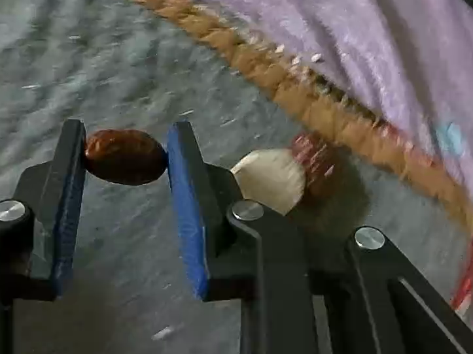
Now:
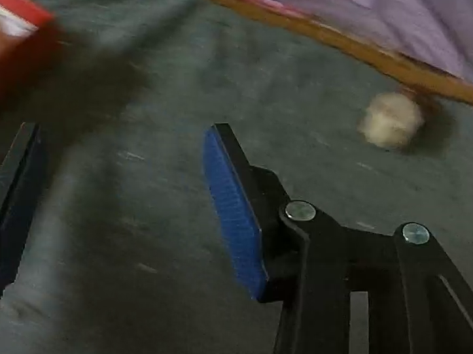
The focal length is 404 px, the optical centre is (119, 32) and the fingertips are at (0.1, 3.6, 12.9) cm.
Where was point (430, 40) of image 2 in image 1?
[371, 58]
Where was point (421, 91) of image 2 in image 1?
[327, 143]
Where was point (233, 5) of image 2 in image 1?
out of view
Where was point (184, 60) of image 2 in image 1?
out of view
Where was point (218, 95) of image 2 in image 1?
[15, 90]
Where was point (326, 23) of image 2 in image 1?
[208, 6]
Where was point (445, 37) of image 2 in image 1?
[394, 58]
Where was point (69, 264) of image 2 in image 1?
out of view
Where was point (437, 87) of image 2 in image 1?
[355, 139]
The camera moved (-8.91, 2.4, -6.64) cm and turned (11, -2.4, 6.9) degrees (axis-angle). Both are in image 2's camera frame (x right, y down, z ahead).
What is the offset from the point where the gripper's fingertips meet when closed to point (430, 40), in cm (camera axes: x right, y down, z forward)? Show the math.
In image 1: (371, 58)
Lens distortion: large, but it has little effect on this depth
Corrected for the turn = (371, 58) rotated by (-11, 2.4, -6.9) degrees = (408, 106)
Disparity in y = 106 - 40 = 66 px
Pixels from centre = 106 - 32 = 74 px
Depth = (focal length * move down - pixels from centre * move ahead) / disparity = (404 * 2.4 - 74 * (-6.64)) / 66 = (969.6 - (-491.36)) / 66 = 1460.96 / 66 = 22.1 cm
Right of the camera ~ 21.8 cm
Down from the camera ~ 0.6 cm
From the fingertips = (right, down, depth) - fingertips = (21.8, 0.6, 22.1) - (0.1, 3.6, 12.9) = (21.7, -3.0, 9.2) cm
Would closing now pinch that exact spot? no
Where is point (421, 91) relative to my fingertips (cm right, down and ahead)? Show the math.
In image 1: (327, 143)
Lens distortion: large, but it has little effect on this depth
Corrected for the turn = (327, 143) rotated by (-11, 2.4, -6.9) degrees = (383, 206)
Disparity in y = 206 - 91 = 115 px
Pixels from centre = 206 - 32 = 174 px
Depth = (focal length * move down - pixels from centre * move ahead) / disparity = (404 * 2.4 - 174 * (-6.64)) / 115 = (969.6 - (-1155.36)) / 115 = 2124.96 / 115 = 18.5 cm
Right of the camera ~ 17.6 cm
Down from the camera ~ 3.5 cm
From the fingertips = (right, down, depth) - fingertips = (17.6, 3.5, 18.5) - (0.1, 3.6, 12.9) = (17.5, -0.1, 5.6) cm
Would closing now pinch that exact spot? no
